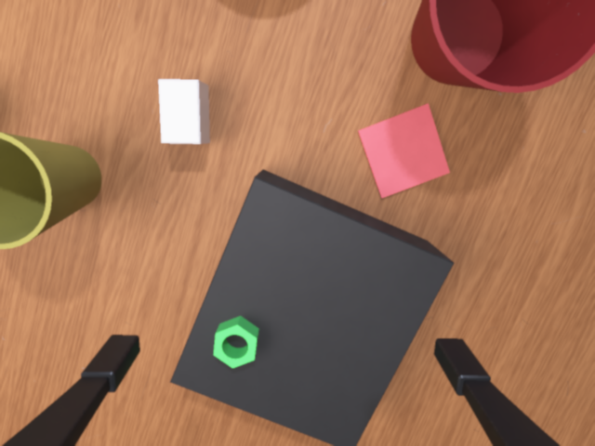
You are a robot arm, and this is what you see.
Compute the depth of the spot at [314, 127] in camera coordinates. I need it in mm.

301

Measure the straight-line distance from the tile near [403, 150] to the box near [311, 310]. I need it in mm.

132

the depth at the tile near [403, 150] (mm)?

301

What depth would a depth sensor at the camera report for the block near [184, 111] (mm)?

269

